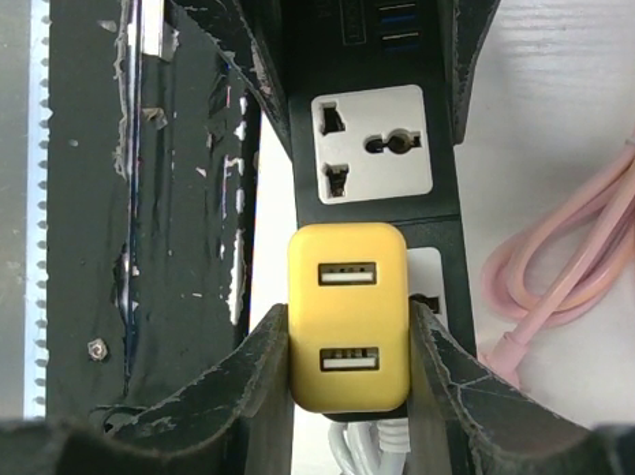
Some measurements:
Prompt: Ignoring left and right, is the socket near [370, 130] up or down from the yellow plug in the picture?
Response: up

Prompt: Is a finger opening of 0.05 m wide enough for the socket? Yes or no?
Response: Yes

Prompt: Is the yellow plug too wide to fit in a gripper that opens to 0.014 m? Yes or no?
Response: Yes

